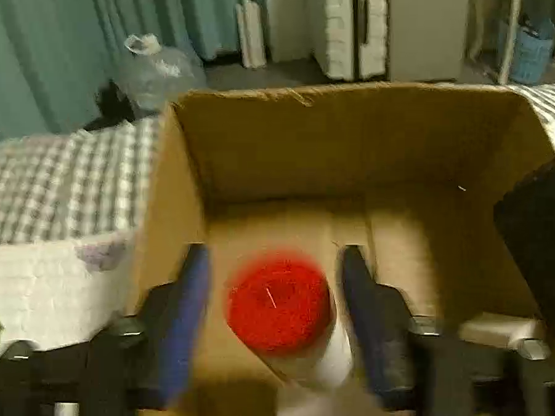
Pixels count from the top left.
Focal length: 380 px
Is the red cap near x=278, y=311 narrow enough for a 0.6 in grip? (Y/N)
N.

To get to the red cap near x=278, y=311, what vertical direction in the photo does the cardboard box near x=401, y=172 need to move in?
Down.

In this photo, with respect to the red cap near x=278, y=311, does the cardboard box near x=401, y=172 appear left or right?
Right.

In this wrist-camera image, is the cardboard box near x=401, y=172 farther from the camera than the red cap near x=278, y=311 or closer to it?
Farther.

